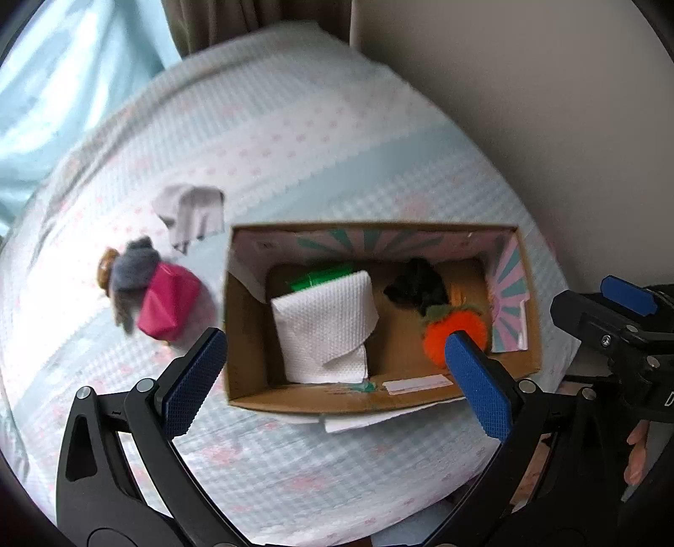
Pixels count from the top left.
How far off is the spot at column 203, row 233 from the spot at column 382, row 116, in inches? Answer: 14.4 inches
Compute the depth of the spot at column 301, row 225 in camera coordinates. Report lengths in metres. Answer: 0.248 metres
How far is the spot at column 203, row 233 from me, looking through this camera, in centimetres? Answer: 34.4 centimetres
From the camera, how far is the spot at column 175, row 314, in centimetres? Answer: 27.2 centimetres
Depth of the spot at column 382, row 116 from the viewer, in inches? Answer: 16.5 inches
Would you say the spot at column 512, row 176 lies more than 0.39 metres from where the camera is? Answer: yes
